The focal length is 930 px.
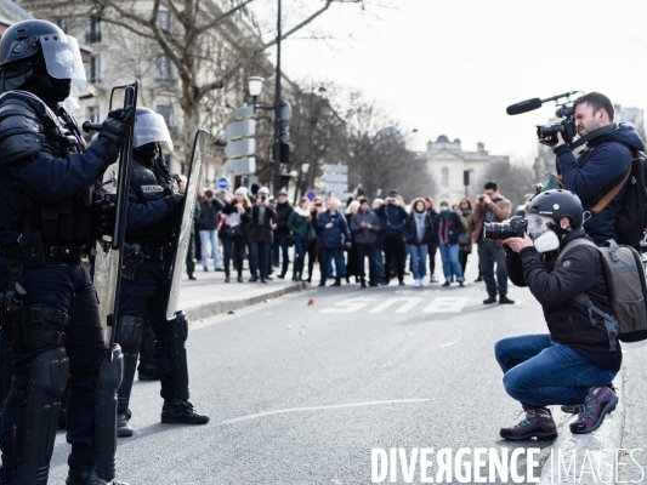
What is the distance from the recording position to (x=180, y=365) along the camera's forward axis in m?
5.60

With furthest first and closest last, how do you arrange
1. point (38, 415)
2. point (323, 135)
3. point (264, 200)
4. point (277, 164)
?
point (323, 135), point (277, 164), point (264, 200), point (38, 415)

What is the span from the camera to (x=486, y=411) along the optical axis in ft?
18.9

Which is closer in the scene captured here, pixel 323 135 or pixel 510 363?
pixel 510 363

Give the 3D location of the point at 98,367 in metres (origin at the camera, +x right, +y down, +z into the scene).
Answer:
(-0.91, 0.51, 3.77)

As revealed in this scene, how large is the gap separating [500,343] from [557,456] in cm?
112

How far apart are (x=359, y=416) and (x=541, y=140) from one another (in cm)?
198

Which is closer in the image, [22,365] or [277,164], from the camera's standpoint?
[22,365]

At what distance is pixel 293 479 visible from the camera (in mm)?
4277

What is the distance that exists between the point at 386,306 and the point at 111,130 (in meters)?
10.5

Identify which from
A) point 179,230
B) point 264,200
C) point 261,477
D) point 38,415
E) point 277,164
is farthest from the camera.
point 277,164

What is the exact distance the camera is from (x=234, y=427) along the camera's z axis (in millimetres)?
5461

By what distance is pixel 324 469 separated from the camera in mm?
4434

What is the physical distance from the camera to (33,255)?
3556 millimetres

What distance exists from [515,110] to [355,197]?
1764cm

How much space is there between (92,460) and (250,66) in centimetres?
3539

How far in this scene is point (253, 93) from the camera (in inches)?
826

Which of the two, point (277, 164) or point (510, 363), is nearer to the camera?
point (510, 363)

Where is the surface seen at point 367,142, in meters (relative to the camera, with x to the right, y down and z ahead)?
(2.89, -6.63, 61.38)

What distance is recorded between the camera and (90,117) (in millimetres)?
53522

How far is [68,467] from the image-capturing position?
4.26m

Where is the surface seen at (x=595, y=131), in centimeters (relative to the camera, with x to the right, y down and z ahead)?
(157, -64, 536)

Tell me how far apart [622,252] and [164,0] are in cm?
2487
